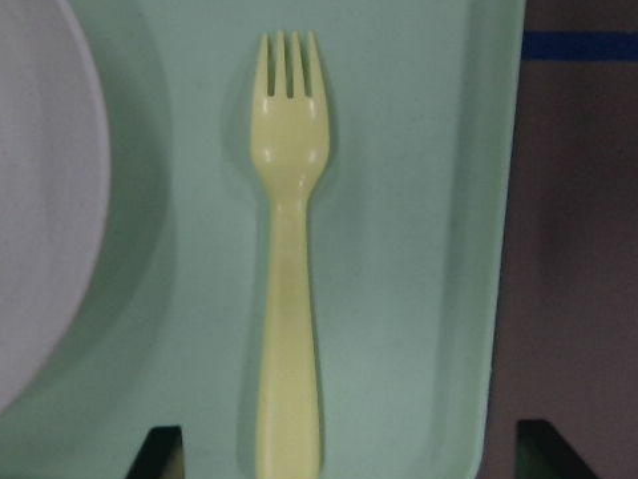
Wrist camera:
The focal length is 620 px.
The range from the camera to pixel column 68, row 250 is 0.192 metres.
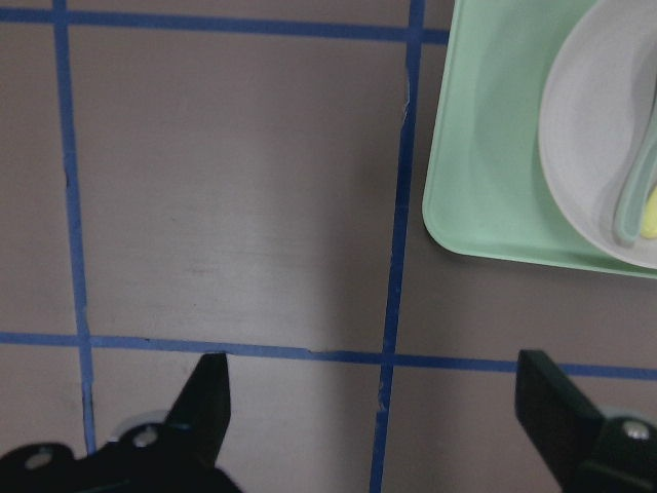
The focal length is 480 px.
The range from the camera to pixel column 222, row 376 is 0.136 metres.
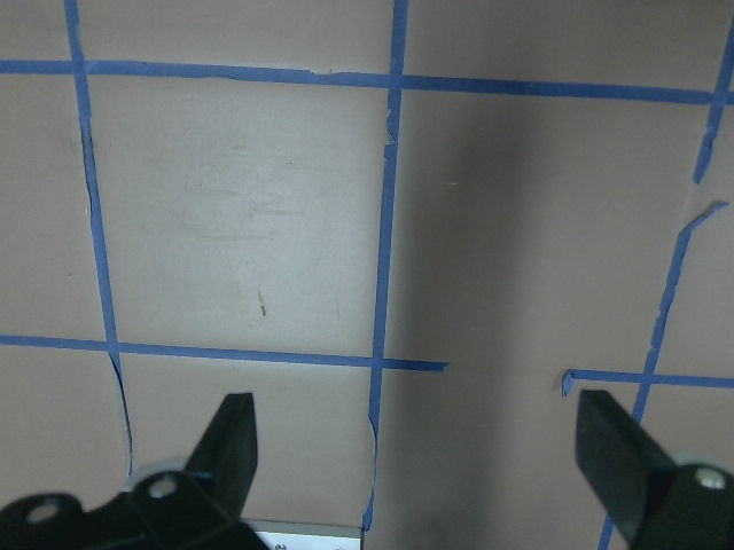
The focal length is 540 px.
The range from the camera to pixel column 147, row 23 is 0.388 metres.
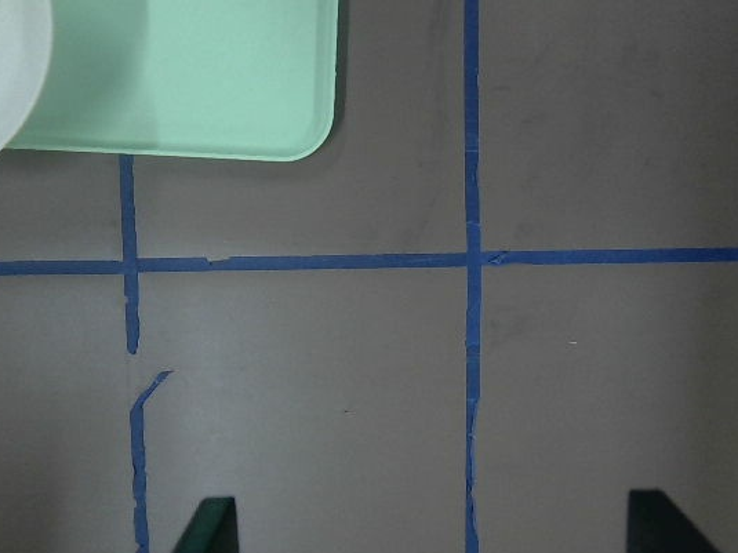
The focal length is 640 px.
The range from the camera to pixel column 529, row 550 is 0.472 metres.
